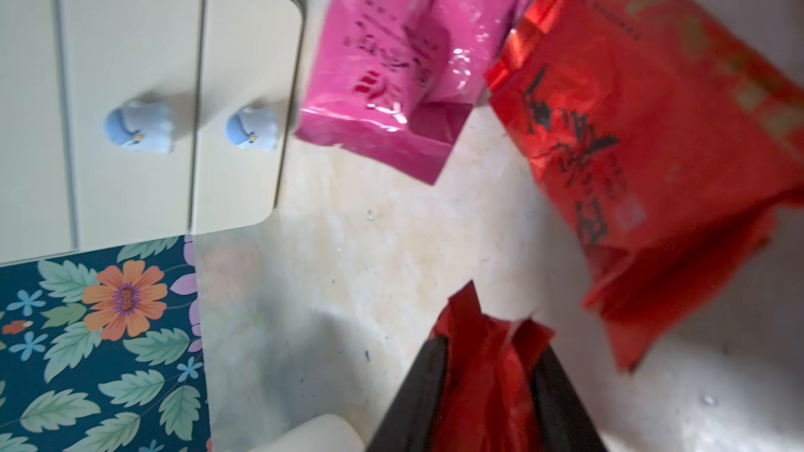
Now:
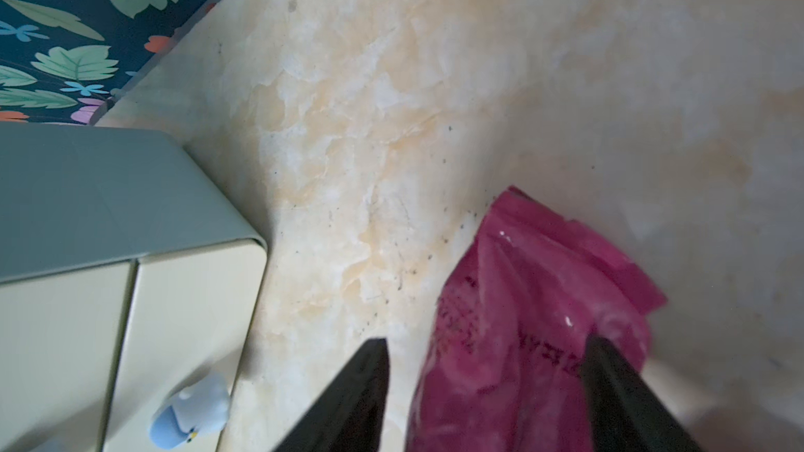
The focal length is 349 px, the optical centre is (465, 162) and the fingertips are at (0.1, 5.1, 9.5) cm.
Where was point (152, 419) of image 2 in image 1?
[226, 120]
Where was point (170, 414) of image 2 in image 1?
[238, 119]
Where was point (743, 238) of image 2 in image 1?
out of view
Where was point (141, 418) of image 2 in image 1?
[220, 119]
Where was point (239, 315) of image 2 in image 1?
[284, 69]
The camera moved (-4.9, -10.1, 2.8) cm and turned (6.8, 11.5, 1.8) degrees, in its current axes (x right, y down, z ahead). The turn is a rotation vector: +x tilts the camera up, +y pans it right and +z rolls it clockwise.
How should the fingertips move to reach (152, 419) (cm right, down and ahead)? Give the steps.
In image 1: (226, 120)
Lens distortion: small, but non-square pixels can throw off triangulation
Depth by eye ≈ 15.6 cm
Right of the camera ≈ -14.1 cm
Down from the camera ≈ 10.7 cm
Offset = (right, down, depth) − fingertips = (-14.1, 10.7, 15.6) − (0.1, 5.1, 9.5) = (-14.2, 5.6, 6.1) cm
If I closed now, would that point be between the fingertips? no
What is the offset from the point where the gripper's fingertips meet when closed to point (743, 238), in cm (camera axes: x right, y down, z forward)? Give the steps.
In image 1: out of view, so can't triangulate
Depth by eye ≈ 8.7 cm
Right of the camera = (x − centre x) × depth / focal length = (743 − 465) × 8.7 / 349 = 6.9 cm
Down from the camera = (y − centre y) × depth / focal length = (238 − 162) × 8.7 / 349 = 1.9 cm
Offset = (right, down, depth) − fingertips = (6.9, 1.9, 8.7) − (0.1, 5.1, 9.5) = (6.8, -3.2, -0.8) cm
If I closed now, would that point be between the fingertips? no
